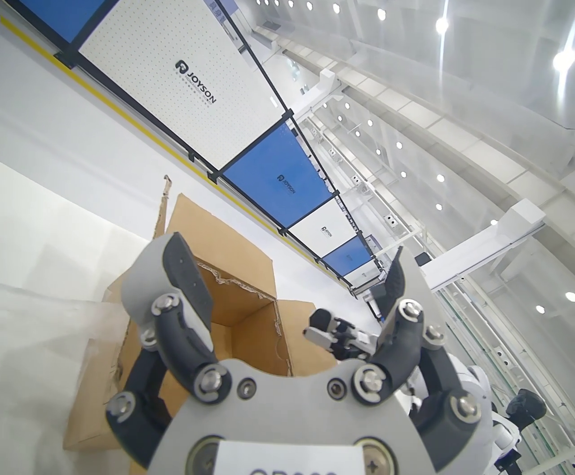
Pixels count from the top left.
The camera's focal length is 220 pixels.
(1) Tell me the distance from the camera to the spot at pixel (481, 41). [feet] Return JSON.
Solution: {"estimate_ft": 16.4}
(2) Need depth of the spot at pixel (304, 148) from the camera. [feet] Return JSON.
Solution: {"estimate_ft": 8.7}
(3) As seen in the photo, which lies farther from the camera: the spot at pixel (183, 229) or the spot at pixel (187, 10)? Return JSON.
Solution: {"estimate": "spot at pixel (187, 10)"}
